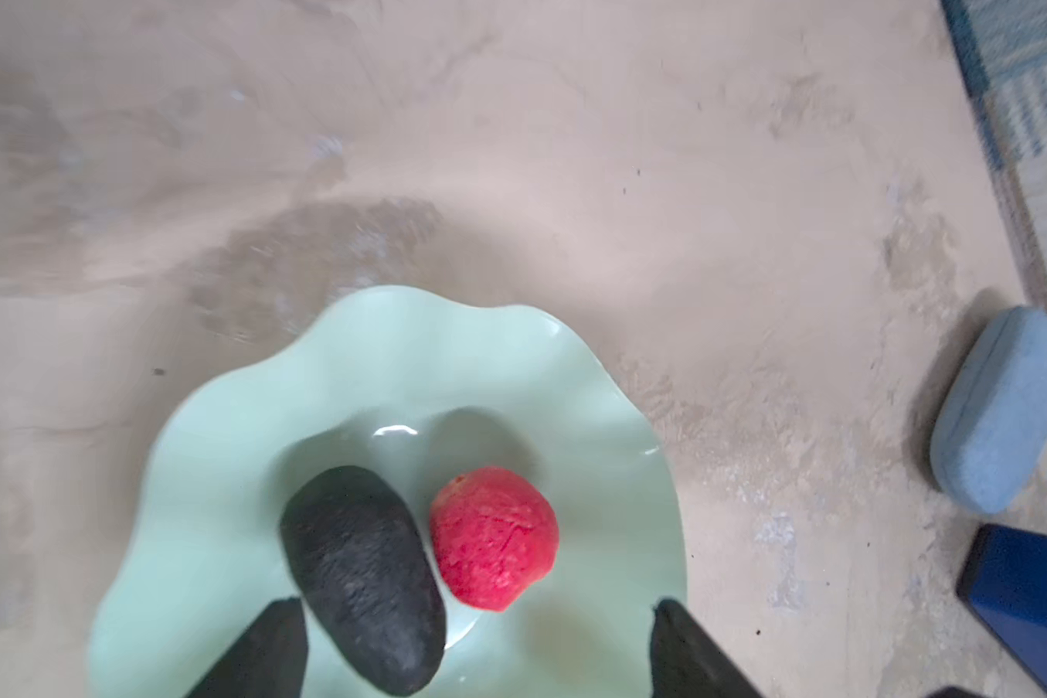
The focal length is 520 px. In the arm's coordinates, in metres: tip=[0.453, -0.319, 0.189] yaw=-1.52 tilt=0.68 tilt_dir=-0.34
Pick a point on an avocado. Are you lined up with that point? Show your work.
Avocado: pixel (364, 576)
Going straight down, the gripper lands at: (381, 522)
Gap right in the image ≈ -0.006 m
Gap up in the image ≈ -0.019 m
Image right, in the arm's axes = (cos(yaw), sin(yaw)) = (cos(-1.52), sin(-1.52)) = (0.051, -0.999)
Image up, in the arm's axes = (-sin(yaw), cos(yaw)) = (0.999, 0.051)
Move = gap right · image right + gap up · image up = -0.006 · (0.051, -0.999) + (-0.019) · (0.999, 0.051) = (-0.019, 0.005) m
New position = tip + move = (0.453, -0.319) + (-0.019, 0.005) = (0.434, -0.314) m
Distance to move = √((-0.019)² + 0.005²) = 0.01965 m
Lined up (within 0.02 m)? 0.01965 < 0.02, so yes
